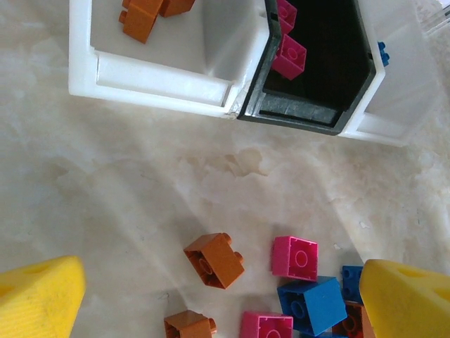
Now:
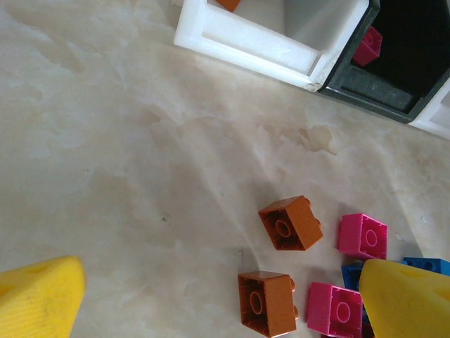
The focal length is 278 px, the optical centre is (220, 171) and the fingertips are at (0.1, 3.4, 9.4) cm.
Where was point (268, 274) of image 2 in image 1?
[189, 319]
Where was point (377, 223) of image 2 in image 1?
[306, 243]
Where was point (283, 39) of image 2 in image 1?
[189, 75]
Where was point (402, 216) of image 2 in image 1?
[340, 225]
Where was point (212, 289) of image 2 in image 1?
out of view
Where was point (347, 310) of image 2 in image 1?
[278, 337]
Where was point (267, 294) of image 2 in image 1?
out of view
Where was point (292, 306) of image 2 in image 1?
out of view
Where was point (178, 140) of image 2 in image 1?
[90, 190]
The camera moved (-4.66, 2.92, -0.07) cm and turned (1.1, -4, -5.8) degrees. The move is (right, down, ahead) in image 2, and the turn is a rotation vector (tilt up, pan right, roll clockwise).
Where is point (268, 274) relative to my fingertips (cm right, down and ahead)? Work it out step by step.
Match in image 1: (189, 319)
Lens distortion: small
Without the rotation = (189, 319) rotated by (-1.1, 4, 5.8) degrees = (193, 322)
Parallax in x = 193 - 268 = -75 px
Pixels from centre = 193 - 220 = -27 px
Depth = (focal length * move right - pixels from centre * move ahead) / parallax = (278 * (-4.66) - (-27) * (-0.07)) / (-75) = (-1295.48 - 1.89) / (-75) = -1297.37 / (-75) = 17.3 cm
Right of the camera = (x - centre x) * depth / focal length = (268 - 220) * 17.3 / 278 = 3.0 cm
Down from the camera = (y - centre y) * depth / focal length = (274 - 171) * 17.3 / 278 = 6.4 cm
From the fingertips = (right, down, depth) - fingertips = (3.0, 6.4, 17.3) - (0.1, 3.4, 9.4) = (2.9, 3.0, 7.9) cm
Would closing now pinch that exact spot? no
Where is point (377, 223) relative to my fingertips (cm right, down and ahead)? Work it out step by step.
Match in image 1: (306, 243)
Lens distortion: small
Without the rotation = (306, 243) rotated by (-1.1, 4, 5.8) degrees = (320, 260)
Parallax in x = 320 - 377 = -57 px
Pixels from centre = 320 - 220 = 100 px
Depth = (focal length * move right - pixels from centre * move ahead) / parallax = (278 * (-4.66) - 100 * (-0.07)) / (-57) = (-1295.48 - (-7)) / (-57) = -1288.48 / (-57) = 22.6 cm
Right of the camera: about 12.9 cm
Down from the camera: about 4.3 cm
From the fingertips = (right, down, depth) - fingertips = (12.9, 4.3, 22.6) - (0.1, 3.4, 9.4) = (12.8, 0.9, 13.2) cm
Would closing now pinch that exact spot? no
